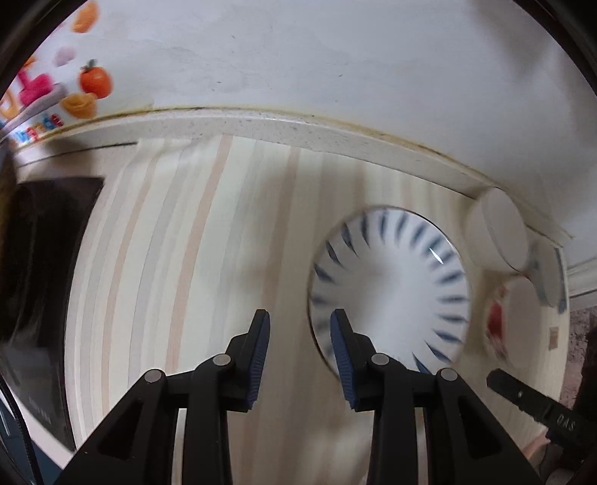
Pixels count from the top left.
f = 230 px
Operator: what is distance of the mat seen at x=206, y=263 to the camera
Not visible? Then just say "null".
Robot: Roughly 210 millimeters.
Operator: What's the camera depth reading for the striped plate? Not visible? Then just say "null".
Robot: Roughly 225 millimeters.
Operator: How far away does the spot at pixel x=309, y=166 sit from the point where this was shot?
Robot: Roughly 254 millimeters.
